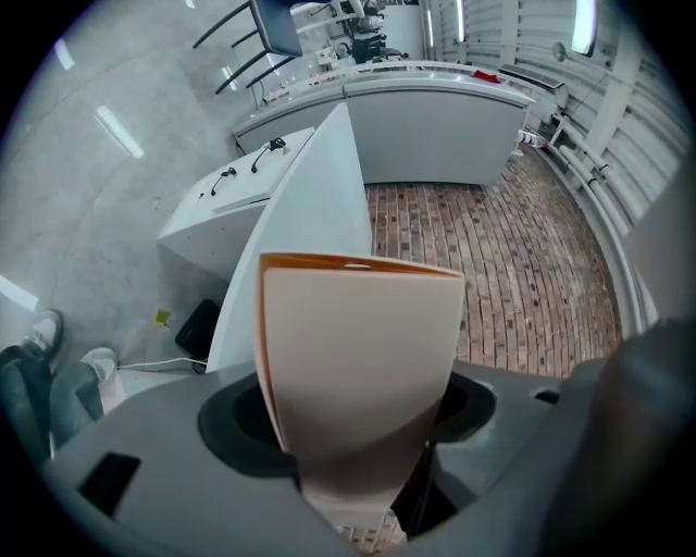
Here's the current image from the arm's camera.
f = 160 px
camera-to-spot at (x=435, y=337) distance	64 millimetres
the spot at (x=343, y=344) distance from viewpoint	62 millimetres
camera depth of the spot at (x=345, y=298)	60 millimetres
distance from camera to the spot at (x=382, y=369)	64 millimetres
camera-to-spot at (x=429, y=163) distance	730 millimetres
